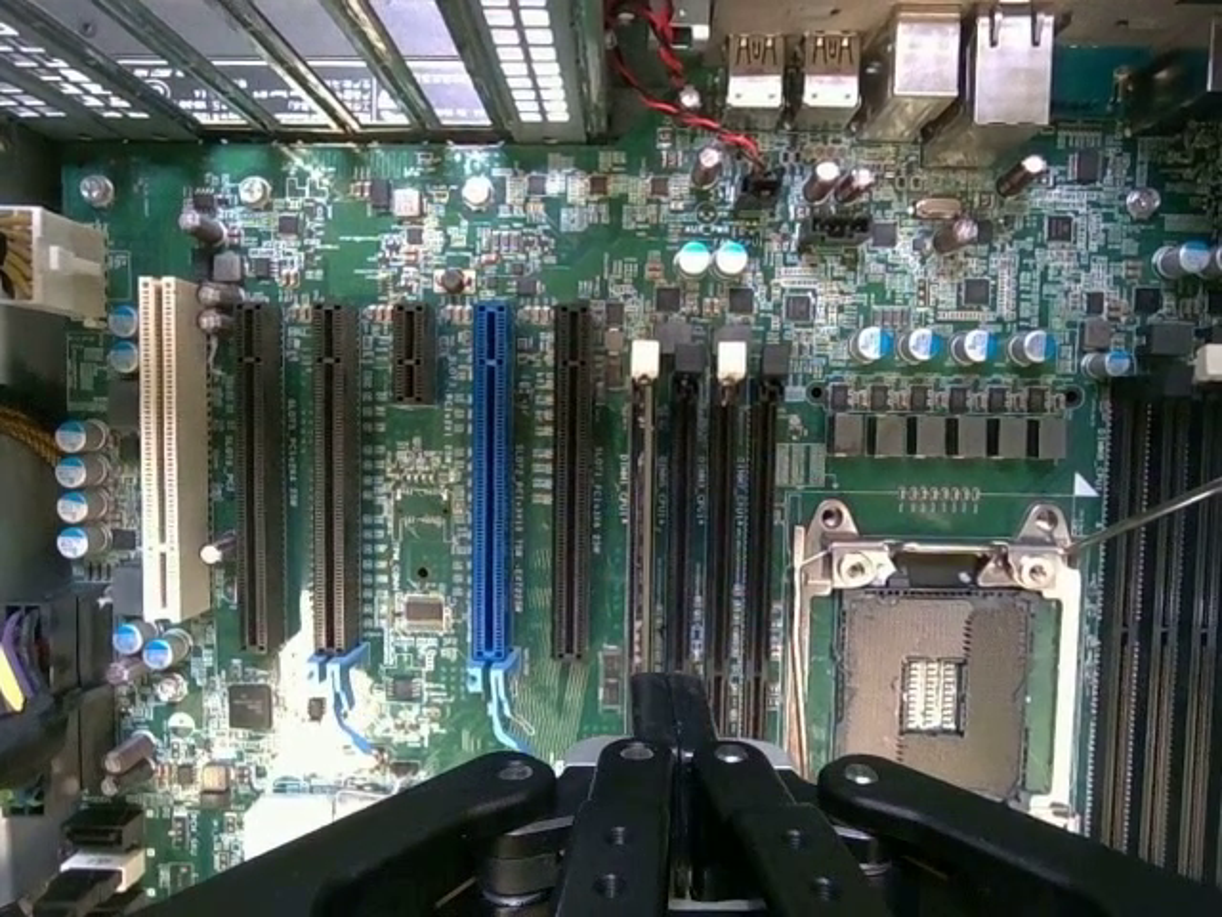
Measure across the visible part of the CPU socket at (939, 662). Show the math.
True size ~ 6.5 cm
Endpoints: (834, 660), (1080, 665)
Size in the image = sqrt((1080 - 834)**2 + (665 - 660)**2) = 246 px
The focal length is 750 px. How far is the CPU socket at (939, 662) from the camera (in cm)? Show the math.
Depth = focal length * true size / size in the image = 750 * 6.5 / 246 = 19.8 cm
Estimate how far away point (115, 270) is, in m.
0.20
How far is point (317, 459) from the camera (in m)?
0.19
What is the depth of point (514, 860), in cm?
9.4
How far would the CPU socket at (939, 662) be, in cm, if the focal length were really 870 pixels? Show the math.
Depth = focal length * true size / size in the image = 870 * 6.5 / 246 = 23.0 cm
